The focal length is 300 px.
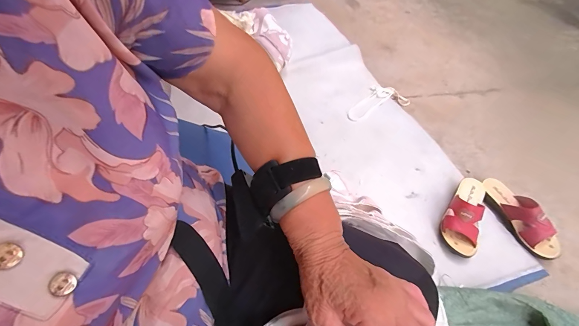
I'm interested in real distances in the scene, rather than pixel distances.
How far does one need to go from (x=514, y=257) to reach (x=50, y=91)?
3.000 ft

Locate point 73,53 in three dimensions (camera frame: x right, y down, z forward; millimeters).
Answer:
(-114, -58, 157)

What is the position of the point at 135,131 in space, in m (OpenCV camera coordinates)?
(-0.101, -0.021, 0.194)

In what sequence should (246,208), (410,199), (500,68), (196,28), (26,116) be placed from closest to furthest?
1. (26,116)
2. (196,28)
3. (246,208)
4. (410,199)
5. (500,68)

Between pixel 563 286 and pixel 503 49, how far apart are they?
1.090 m

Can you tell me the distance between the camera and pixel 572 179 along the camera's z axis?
0.859 metres

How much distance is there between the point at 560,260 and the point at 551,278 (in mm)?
54

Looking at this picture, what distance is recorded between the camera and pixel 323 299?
23.7 cm

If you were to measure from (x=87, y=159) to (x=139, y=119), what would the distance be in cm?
4.0

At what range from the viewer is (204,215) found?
12.50 inches

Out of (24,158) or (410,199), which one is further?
(410,199)

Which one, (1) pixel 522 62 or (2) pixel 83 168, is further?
(1) pixel 522 62

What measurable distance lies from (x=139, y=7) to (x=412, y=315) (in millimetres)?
301

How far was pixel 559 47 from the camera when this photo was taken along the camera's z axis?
1395 millimetres

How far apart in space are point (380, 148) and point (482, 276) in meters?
0.440

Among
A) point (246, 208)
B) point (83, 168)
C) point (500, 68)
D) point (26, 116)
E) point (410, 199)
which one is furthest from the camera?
point (500, 68)

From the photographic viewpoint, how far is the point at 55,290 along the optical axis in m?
0.161

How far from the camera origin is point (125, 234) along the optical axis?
0.191 meters

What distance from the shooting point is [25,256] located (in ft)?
0.505

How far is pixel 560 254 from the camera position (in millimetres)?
714

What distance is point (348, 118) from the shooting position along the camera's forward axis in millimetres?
1044

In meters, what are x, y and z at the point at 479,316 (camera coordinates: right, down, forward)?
(0.402, 0.325, 0.629)

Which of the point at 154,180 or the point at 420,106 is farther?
the point at 420,106
